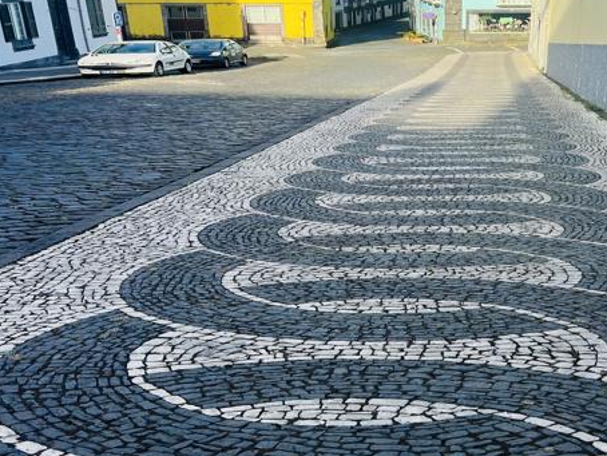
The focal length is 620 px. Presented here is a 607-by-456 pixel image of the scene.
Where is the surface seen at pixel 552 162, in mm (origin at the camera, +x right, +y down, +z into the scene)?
(3545, -928, 8401)

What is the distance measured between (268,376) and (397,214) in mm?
3293

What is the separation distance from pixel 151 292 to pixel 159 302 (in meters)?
0.24

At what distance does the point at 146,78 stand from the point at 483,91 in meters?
12.5

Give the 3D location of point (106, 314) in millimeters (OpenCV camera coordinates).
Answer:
(-1341, 589, 4504)

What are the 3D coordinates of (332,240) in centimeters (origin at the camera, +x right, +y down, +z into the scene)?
(28, 11, 575)

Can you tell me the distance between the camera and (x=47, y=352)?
13.2 ft

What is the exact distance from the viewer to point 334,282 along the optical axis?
15.6 feet

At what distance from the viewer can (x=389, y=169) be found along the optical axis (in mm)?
8499

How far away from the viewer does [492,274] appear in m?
4.70

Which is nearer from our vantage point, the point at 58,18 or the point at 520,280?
the point at 520,280

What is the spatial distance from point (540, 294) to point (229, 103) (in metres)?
13.2

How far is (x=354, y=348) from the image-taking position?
374 cm

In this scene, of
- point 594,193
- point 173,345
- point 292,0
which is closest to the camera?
point 173,345

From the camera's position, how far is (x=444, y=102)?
1573cm

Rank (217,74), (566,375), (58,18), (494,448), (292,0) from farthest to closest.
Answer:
1. (292,0)
2. (58,18)
3. (217,74)
4. (566,375)
5. (494,448)

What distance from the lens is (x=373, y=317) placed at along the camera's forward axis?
4.12 m

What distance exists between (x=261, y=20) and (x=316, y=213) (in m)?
42.2

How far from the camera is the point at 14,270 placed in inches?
215

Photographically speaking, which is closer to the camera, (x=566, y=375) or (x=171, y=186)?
(x=566, y=375)

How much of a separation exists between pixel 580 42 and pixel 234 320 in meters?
15.3

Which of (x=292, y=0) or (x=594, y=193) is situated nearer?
(x=594, y=193)

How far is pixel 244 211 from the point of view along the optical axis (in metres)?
6.86
